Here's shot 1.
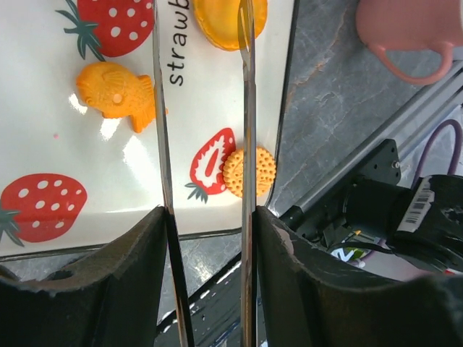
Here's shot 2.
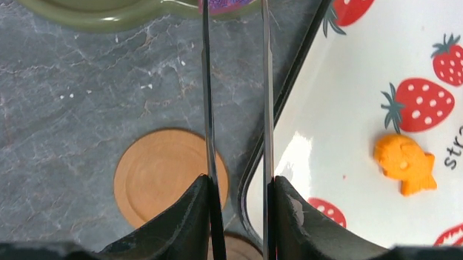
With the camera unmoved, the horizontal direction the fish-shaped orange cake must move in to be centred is left.
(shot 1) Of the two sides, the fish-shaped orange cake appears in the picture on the left.
